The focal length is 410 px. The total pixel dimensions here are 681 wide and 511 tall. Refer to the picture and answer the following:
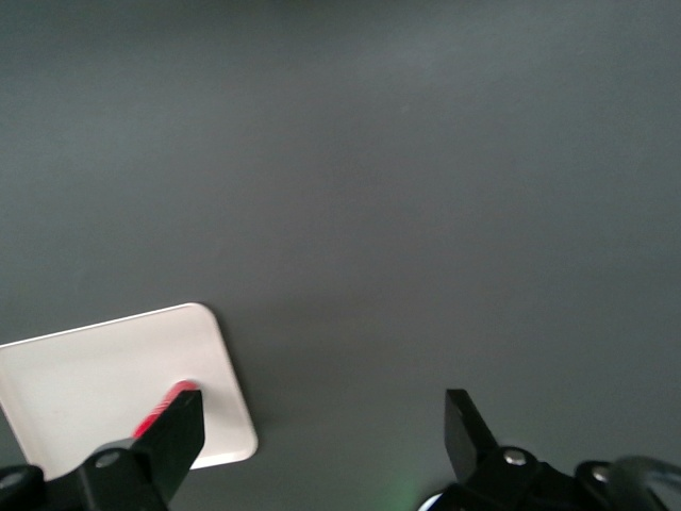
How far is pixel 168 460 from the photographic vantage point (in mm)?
116

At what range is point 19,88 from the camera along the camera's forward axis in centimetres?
52.5

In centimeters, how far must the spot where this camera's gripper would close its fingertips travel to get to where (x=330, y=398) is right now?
47.4

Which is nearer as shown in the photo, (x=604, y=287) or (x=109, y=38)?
(x=109, y=38)

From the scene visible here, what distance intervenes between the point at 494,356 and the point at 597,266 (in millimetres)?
183

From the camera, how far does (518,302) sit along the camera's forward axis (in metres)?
0.561

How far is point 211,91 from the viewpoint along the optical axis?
517 mm

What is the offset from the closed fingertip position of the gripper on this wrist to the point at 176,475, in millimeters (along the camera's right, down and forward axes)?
(-41, 12, -33)

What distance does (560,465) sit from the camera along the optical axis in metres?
0.611

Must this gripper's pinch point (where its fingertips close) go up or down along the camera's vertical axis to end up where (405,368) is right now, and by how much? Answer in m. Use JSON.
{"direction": "down", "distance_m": 0.108}

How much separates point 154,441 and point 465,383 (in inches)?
21.51

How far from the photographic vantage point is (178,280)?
1.885ft

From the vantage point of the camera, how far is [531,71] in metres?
0.497

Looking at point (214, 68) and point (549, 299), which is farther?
point (549, 299)

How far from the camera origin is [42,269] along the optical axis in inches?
22.77

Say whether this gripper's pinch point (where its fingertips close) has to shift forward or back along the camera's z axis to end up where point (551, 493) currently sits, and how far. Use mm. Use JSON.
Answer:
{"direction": "back", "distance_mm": 65}

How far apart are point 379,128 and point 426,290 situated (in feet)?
0.733

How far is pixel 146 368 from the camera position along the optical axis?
1.976 ft

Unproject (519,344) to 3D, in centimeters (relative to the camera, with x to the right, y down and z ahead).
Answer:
(24.5, 12.4, 57.4)

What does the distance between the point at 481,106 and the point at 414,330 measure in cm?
30.7

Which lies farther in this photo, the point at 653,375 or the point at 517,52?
the point at 653,375

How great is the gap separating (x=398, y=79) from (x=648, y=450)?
64.2 centimetres

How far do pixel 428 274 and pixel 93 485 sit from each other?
0.498m

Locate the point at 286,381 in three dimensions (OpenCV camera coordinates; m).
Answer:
(-0.086, 0.184, 0.600)

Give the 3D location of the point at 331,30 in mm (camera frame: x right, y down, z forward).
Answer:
(-17, -275, 495)
